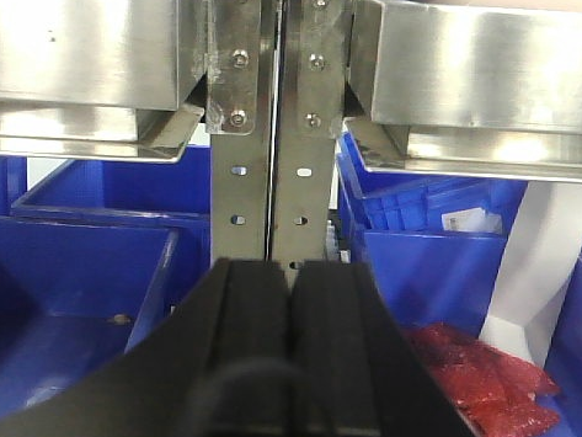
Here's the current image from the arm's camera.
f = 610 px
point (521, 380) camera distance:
918 millimeters
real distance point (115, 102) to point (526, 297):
798 millimeters
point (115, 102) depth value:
336 millimeters
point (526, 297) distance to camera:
961 millimeters
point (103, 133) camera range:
394 millimeters
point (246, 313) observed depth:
99 millimeters
